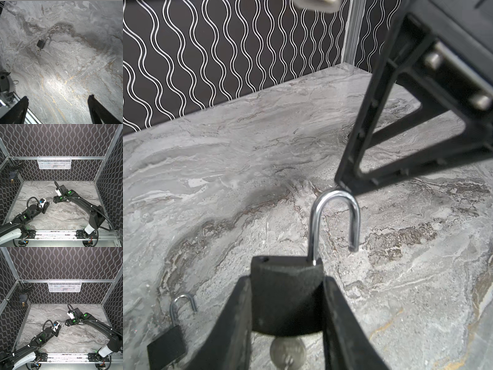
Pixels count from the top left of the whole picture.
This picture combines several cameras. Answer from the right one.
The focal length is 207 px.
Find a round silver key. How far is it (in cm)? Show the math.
Position in the image: (286, 350)
Endpoints: (270, 353), (306, 353)
Span in the image = 306 - 270 = 36 px
Real span ≈ 1.6 cm
Distance from the camera = focal length × real span / span in the image = 207 × 1.6 / 36 = 9.2 cm
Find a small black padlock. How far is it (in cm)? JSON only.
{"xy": [287, 307], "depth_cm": 8.5}
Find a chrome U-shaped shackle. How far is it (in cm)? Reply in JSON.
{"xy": [314, 230], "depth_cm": 10.1}
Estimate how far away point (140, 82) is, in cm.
46.4
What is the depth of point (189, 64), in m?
0.506
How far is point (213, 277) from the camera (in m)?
0.266
